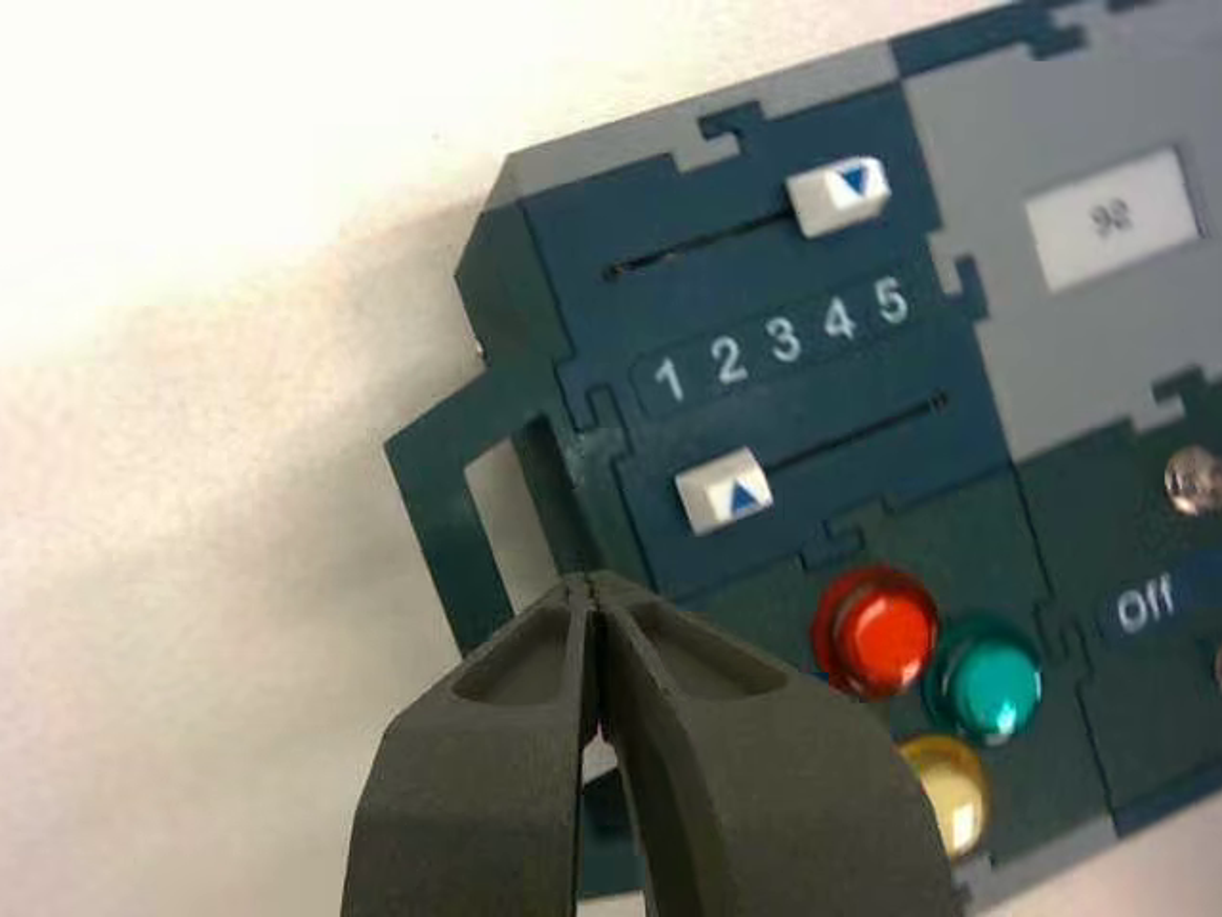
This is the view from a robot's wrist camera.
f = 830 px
What's the span of the twin slider located at 837,197 along its longest direction? A rough figure will do.
2 centimeters

Estimate the camera's range to the twin slider located at 837,197. A rough figure will do.
18 centimeters

